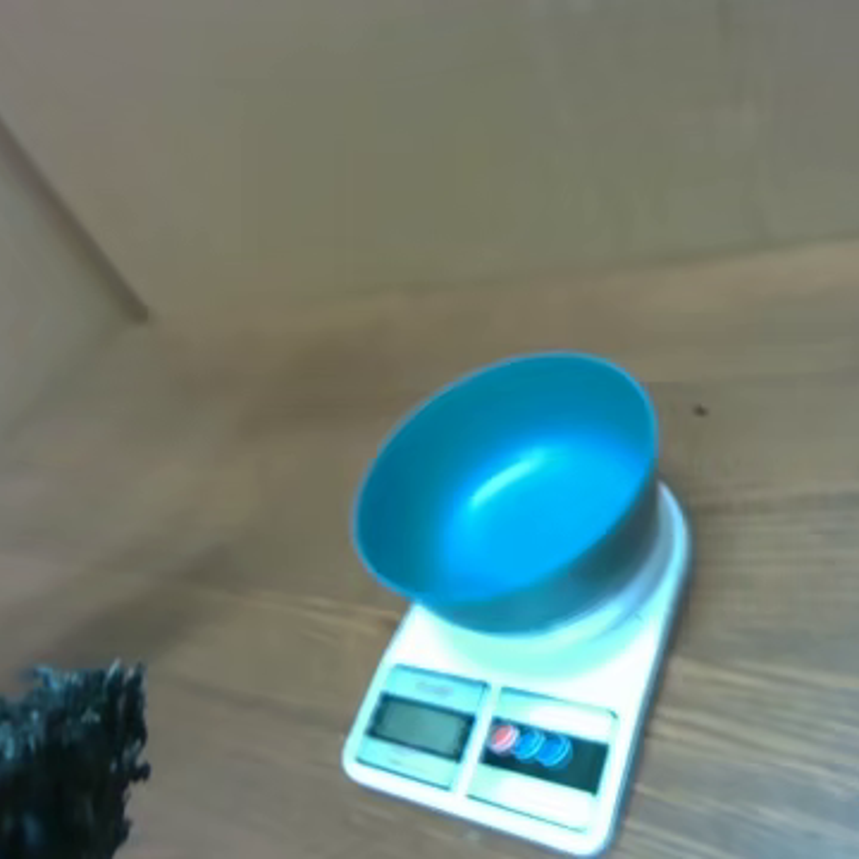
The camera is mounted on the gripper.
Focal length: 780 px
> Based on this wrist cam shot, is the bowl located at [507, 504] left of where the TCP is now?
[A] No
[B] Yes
B
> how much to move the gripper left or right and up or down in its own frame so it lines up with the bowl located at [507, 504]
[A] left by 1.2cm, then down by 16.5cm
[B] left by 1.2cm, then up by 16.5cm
A
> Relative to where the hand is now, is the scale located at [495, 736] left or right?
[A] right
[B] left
B
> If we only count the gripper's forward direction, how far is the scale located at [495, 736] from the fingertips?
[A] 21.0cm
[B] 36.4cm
A
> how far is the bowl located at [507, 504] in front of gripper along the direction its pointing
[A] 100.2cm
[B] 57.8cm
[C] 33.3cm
C
